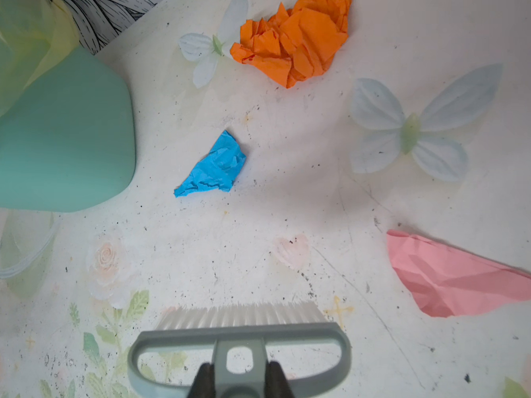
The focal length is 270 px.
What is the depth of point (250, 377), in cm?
8.3
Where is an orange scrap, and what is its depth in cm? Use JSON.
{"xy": [291, 45], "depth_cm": 26.8}
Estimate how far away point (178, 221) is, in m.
0.337
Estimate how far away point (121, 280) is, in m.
0.377
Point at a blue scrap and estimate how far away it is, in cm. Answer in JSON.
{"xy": [214, 174], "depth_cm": 30.9}
